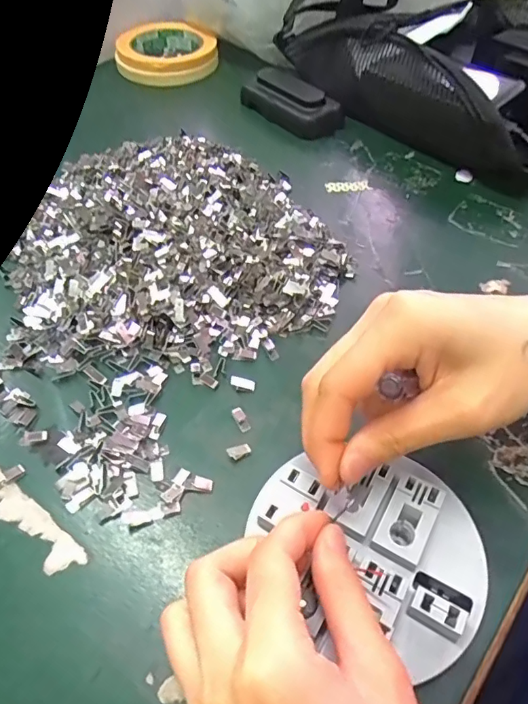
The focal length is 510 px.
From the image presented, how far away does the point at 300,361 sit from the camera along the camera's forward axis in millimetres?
312

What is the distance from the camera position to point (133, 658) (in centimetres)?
21.3

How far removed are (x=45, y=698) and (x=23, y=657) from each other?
0.02 metres

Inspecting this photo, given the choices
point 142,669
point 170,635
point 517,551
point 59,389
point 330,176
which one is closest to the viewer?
point 170,635

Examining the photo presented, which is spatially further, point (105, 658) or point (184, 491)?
point (184, 491)

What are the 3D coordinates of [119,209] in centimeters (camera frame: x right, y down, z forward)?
(-10.3, -10.2, 36.7)

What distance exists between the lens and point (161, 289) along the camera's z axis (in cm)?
32.7

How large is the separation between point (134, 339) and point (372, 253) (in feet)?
0.59

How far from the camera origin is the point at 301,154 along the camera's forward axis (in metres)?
0.46

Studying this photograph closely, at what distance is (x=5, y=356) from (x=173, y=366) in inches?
4.00

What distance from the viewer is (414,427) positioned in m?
0.20

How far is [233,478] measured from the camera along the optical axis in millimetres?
262

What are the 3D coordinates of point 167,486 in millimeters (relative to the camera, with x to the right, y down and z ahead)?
(-48, 67, 257)

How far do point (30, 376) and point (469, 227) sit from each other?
1.055 feet

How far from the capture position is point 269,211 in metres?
0.38

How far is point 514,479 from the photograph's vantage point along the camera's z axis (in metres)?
0.26

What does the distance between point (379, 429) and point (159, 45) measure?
57.5cm

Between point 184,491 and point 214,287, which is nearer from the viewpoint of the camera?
point 184,491

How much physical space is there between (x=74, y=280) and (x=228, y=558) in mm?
215

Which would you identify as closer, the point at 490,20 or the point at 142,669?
the point at 142,669

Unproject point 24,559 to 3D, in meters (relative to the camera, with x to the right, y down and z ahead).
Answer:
(-0.111, 0.096, 0.238)

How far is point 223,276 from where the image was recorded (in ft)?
1.11

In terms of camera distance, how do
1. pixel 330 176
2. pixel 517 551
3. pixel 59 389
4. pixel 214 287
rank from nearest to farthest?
pixel 517 551
pixel 59 389
pixel 214 287
pixel 330 176
